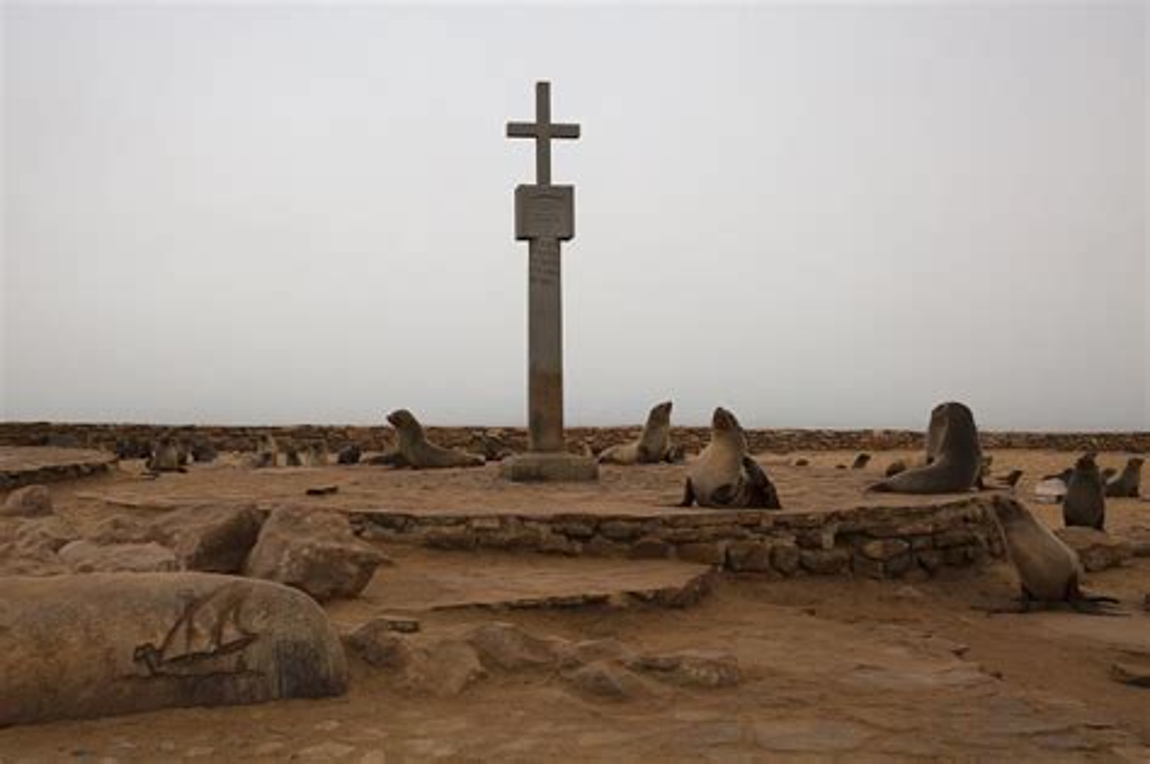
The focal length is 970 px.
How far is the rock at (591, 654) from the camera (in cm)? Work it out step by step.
Opposite edges: (559, 656), (633, 652)
True size: about 37.4 cm
Apparent size = sqrt((633 - 559)^2 + (656 - 652)^2) = 74 px
Depth = focal length * true size / apparent size = 970 * 37.4 / 74 = 490.2 cm
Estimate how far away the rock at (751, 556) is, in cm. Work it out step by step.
Opposite edges: (726, 555), (770, 555)
True size: about 35.9 cm
Apparent size = 770 - 726 = 44 px
Depth = focal length * true size / apparent size = 970 * 35.9 / 44 = 791.4 cm
